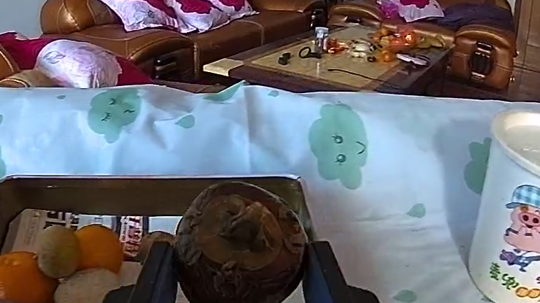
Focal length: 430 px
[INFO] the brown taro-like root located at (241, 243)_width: 0.038 meters
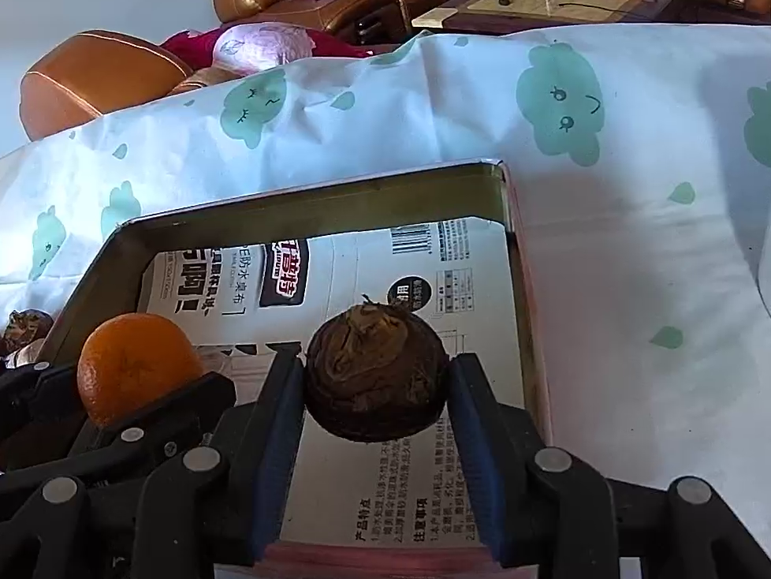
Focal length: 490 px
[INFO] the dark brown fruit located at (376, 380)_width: 0.034 meters
